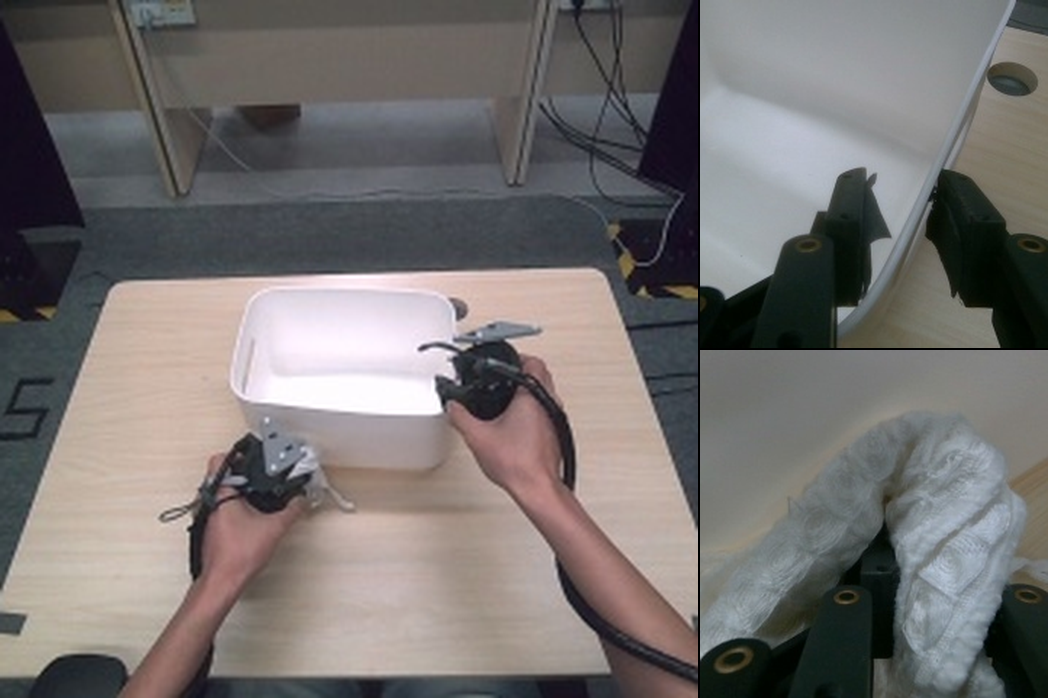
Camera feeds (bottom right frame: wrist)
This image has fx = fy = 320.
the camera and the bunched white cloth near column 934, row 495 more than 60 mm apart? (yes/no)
Yes.

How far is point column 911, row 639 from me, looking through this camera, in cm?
7.0 cm.

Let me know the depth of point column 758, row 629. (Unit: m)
0.078 m.

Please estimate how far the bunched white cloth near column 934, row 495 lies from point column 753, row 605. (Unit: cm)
5.1 cm.

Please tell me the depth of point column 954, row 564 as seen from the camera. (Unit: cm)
7.1 cm.

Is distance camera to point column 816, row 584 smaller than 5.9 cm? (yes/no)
No.

